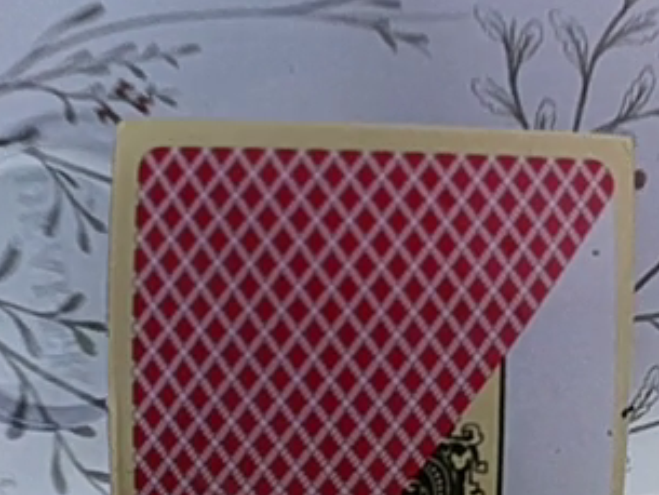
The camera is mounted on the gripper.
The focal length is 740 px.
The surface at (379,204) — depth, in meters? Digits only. 0.082
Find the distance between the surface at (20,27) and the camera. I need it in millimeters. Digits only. 154
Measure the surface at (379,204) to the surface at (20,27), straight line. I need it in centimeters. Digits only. 11.4
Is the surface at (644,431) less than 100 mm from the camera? No.
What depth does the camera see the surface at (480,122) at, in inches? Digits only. 6.0
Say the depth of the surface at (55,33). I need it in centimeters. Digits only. 15.4
